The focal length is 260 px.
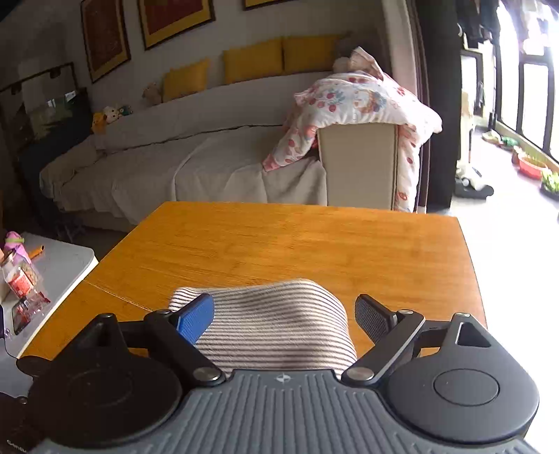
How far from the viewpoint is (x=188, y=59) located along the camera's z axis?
147.0 cm

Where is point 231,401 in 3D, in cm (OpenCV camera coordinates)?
(-1.1, 3.3, 4.5)

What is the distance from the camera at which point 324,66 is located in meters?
1.185

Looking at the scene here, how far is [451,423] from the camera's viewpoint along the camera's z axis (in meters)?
0.033

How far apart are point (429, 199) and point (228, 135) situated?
1111mm

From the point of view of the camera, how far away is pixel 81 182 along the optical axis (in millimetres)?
1389

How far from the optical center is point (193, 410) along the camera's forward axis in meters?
0.041

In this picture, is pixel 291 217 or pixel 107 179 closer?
pixel 291 217

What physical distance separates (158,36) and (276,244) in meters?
2.089

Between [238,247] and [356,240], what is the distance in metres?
0.170

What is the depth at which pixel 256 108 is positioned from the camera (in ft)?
4.524

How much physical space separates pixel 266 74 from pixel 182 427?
1.636m

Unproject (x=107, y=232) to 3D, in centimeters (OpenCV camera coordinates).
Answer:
(-126.3, -3.0, 156.4)

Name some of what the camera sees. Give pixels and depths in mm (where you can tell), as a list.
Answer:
- floral quilt [360, 101]: 617 mm
- covered sofa [175, 168]: 1040 mm
- striped garment [276, 328]

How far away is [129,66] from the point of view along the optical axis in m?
1.593

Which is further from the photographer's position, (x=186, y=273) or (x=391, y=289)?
(x=186, y=273)

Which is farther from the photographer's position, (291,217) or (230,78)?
(230,78)

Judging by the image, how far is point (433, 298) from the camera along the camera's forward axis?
0.816ft
